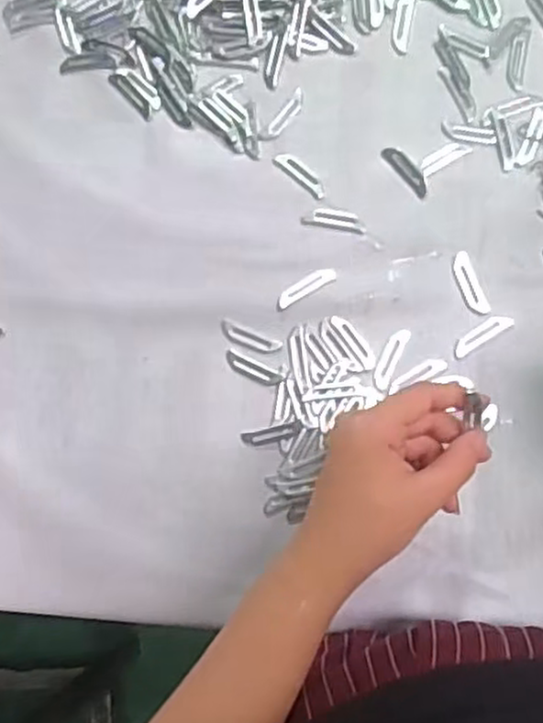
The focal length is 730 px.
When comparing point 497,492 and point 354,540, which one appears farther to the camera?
point 497,492

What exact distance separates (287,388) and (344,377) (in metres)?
0.04

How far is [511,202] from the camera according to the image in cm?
46.0

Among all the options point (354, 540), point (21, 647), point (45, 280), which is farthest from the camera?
point (21, 647)

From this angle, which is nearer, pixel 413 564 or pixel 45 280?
pixel 413 564

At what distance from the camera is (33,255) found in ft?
1.60

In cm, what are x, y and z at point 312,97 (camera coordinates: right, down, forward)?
(2.7, -17.5, 48.5)

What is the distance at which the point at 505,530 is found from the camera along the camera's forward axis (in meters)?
0.44

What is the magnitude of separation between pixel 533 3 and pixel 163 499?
40.3 centimetres

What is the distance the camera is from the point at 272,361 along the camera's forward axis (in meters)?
0.46

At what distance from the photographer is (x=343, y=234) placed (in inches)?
18.44

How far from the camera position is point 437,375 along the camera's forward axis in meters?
0.45

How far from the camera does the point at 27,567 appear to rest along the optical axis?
0.45 metres

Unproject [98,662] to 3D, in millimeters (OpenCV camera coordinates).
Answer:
(-272, 476, 1140)

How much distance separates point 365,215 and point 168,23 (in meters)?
0.19

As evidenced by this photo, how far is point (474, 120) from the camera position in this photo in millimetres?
469

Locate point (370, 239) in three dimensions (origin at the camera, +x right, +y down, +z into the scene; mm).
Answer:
(63, -78, 466)

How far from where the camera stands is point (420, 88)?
0.48 m

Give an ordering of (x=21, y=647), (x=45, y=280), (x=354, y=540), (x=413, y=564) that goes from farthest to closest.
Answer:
(x=21, y=647) → (x=45, y=280) → (x=413, y=564) → (x=354, y=540)

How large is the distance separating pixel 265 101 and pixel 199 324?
15.6 centimetres

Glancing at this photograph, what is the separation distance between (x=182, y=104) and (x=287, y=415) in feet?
0.72

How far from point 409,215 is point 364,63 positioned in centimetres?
10.9
